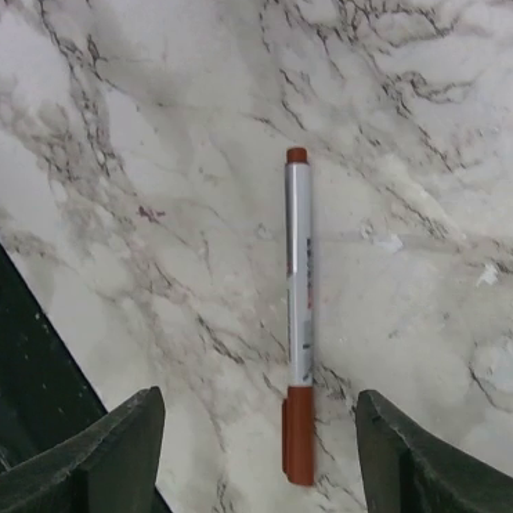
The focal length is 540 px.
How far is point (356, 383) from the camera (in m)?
0.23
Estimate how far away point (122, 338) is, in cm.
26.1
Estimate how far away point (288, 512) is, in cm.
23.8
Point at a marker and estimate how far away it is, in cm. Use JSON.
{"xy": [297, 409], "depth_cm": 22.6}
